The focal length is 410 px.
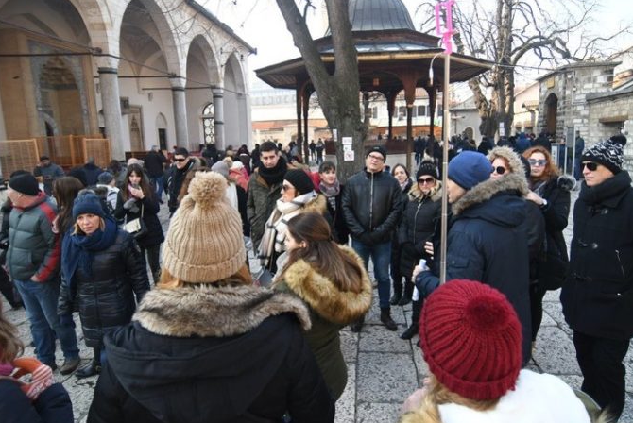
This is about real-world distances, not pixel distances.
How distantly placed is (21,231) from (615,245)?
4326mm

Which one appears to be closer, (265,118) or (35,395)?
(35,395)

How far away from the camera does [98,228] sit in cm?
314

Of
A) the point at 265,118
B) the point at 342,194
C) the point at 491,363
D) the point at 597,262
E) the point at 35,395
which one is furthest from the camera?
the point at 265,118

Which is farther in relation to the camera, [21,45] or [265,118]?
[265,118]

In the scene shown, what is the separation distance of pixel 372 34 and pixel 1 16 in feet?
44.0

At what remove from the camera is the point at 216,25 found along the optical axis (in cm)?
2263

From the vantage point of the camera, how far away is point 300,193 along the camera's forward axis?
385cm

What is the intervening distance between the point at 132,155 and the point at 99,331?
15.6 metres

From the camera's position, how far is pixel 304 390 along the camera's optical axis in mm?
1336

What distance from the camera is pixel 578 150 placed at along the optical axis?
563 inches

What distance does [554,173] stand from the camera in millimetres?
3571

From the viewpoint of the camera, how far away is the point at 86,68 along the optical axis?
17084 mm

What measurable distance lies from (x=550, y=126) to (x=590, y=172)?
22903mm

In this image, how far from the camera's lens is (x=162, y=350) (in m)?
1.17

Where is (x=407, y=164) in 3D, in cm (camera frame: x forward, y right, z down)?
(1244, 278, -143)

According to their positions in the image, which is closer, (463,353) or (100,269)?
(463,353)

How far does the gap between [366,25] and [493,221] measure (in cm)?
1344

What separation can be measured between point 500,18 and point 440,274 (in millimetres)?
18913

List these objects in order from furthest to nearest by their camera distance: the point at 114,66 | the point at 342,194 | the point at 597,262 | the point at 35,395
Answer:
the point at 114,66
the point at 342,194
the point at 597,262
the point at 35,395

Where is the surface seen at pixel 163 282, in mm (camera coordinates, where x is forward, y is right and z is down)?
(1396, -508, 237)

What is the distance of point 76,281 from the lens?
3.22 meters

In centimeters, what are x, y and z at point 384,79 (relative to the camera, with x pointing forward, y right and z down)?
(1521, 256, -492)
